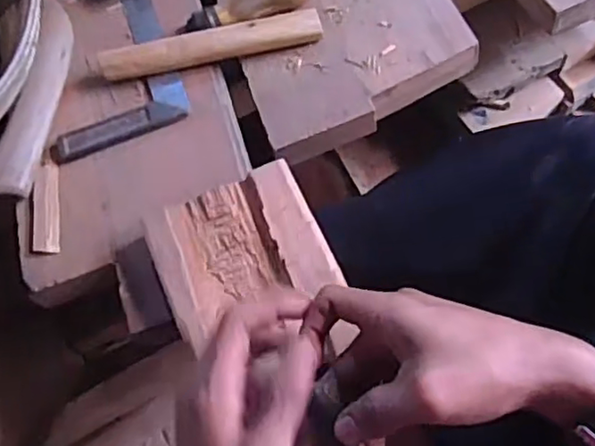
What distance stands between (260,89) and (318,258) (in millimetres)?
182

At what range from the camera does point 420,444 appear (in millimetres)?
397

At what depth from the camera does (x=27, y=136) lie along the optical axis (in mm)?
539

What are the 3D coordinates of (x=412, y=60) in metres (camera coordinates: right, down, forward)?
(0.106, -0.150, 0.542)

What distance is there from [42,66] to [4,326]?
0.25 m

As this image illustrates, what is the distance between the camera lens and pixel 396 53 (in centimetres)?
54.5

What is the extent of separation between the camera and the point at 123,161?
54.0cm

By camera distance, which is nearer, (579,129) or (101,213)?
(579,129)

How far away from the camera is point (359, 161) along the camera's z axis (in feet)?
2.48

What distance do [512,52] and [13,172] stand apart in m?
0.52

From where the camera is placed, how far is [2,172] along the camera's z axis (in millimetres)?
526

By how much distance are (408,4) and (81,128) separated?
0.32m

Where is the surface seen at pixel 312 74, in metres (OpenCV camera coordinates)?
(0.015, -0.138, 0.553)

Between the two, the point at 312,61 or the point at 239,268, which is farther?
the point at 312,61

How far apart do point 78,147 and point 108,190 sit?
0.164 ft

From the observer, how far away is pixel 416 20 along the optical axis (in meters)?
0.56

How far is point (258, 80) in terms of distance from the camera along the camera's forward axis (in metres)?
0.56

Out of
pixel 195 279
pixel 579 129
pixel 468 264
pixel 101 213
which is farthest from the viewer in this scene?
pixel 101 213

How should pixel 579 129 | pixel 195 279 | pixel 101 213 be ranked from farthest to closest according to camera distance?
pixel 101 213, pixel 195 279, pixel 579 129

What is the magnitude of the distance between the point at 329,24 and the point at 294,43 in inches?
1.58

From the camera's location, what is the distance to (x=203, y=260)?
473 millimetres

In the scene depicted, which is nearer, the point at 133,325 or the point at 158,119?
the point at 133,325

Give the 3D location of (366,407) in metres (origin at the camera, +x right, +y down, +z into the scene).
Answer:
(0.037, 0.093, 0.329)
